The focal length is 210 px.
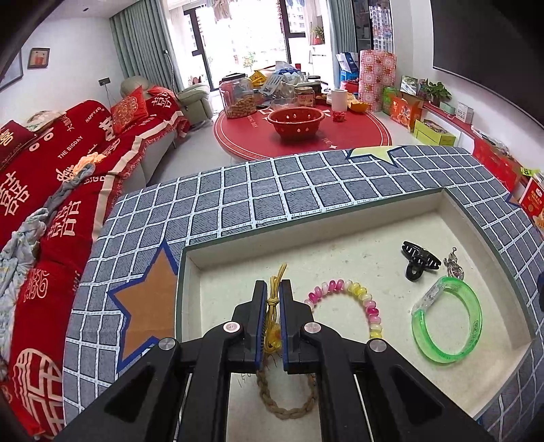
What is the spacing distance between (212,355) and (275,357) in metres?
0.09

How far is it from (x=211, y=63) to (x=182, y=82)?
1.51 metres

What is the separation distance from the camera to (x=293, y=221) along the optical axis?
18.0cm

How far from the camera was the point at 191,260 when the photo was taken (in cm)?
18.0

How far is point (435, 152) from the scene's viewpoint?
0.29 m

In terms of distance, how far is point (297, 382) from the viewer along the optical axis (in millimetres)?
117

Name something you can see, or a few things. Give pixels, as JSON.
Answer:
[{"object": "yellow cord bracelet", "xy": [272, 299]}]

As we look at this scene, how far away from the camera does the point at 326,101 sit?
831mm

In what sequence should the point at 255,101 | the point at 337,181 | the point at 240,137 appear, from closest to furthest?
1. the point at 337,181
2. the point at 240,137
3. the point at 255,101

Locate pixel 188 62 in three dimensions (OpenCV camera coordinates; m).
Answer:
(-1.607, -3.178, 2.712)

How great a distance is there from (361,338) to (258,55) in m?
4.72

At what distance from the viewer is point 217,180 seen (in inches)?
11.93

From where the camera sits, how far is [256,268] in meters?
0.19

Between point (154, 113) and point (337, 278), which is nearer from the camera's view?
point (337, 278)

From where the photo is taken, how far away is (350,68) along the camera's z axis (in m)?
2.03

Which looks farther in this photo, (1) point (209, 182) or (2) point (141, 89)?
(2) point (141, 89)

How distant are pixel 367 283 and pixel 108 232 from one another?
36.4 cm

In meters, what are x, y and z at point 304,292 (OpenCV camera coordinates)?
(0.025, 0.049, 0.166)
